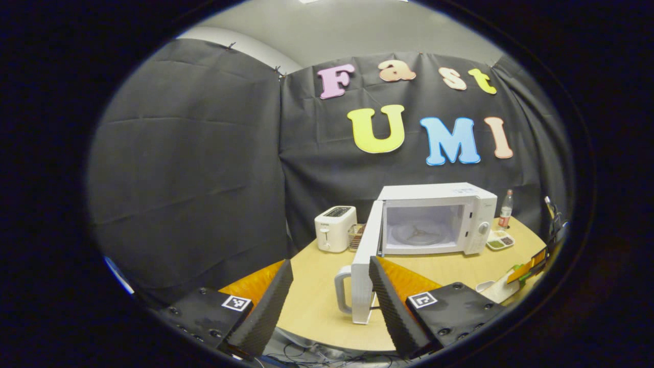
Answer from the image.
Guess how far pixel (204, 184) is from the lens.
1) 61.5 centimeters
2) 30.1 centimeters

1)

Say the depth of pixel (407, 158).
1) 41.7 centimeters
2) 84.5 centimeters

2)

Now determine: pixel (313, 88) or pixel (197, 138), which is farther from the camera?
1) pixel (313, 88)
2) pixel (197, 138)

1)

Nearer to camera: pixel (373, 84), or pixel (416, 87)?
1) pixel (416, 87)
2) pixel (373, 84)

1)

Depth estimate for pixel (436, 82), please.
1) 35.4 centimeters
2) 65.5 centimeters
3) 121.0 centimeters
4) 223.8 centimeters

2)

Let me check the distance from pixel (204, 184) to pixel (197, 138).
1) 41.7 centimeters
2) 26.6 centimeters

2)

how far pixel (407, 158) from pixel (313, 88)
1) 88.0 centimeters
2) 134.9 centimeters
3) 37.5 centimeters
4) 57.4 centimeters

1)

